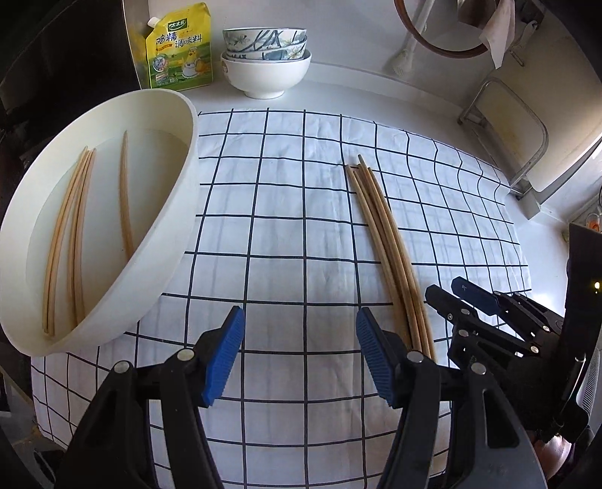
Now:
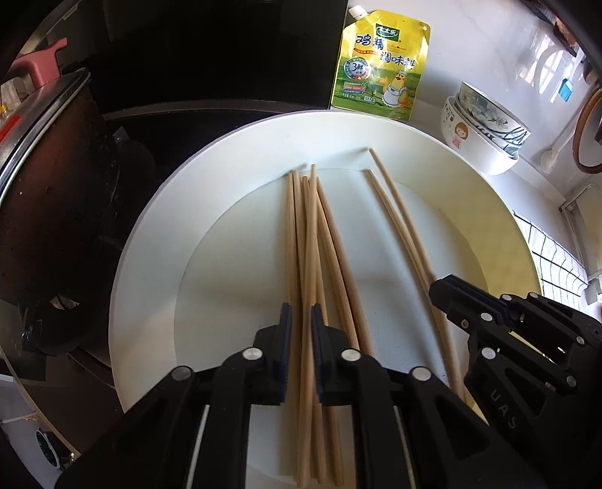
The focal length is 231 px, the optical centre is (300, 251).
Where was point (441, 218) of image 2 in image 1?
[167, 139]
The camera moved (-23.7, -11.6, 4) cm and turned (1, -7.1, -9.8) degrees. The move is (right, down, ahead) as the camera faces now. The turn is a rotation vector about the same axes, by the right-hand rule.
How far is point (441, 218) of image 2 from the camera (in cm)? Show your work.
In image 1: (167, 139)
Lens distortion: too large to triangulate
Depth ≈ 18.8 cm
